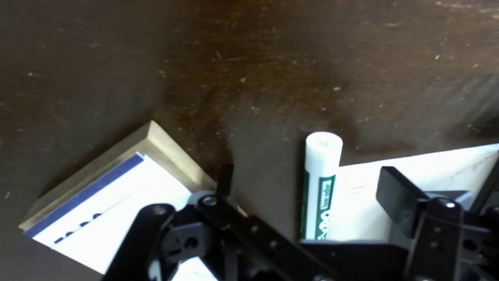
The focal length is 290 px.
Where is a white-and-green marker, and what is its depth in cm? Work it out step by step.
Position in the image: (323, 171)
Opposite edges: (303, 185), (333, 187)
Size in the image = sqrt((333 - 303)^2 + (187 - 185)^2) = 30 px
Physical size ≈ 1.7 cm
Depth = focal length * physical size / size in the image = 290 * 1.7 / 30 = 16.4 cm
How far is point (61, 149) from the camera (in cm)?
14.0
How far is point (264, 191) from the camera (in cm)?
17.8
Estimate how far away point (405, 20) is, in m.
0.14
